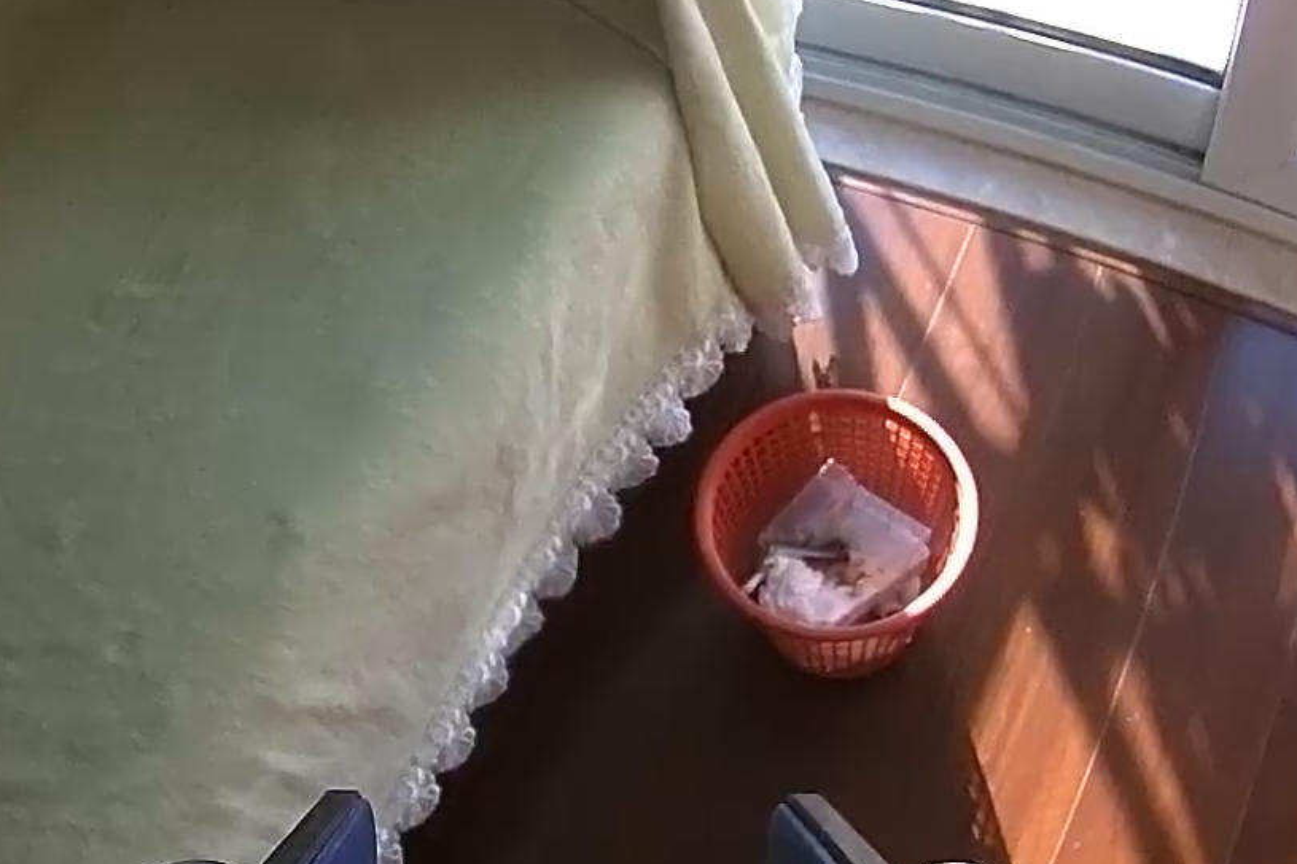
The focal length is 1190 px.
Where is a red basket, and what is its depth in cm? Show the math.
Location: (888, 443)
Edge pixels: (744, 614), (932, 422)
Size in pixels = sqrt((932 - 744)^2 + (614 - 422)^2) = 269 px
True size: about 21.8 cm
Depth = focal length * true size / size in pixels = 1190 * 21.8 / 269 = 96.4 cm
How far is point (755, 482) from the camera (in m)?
0.968
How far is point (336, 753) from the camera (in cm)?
77.6
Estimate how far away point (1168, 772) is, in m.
0.910
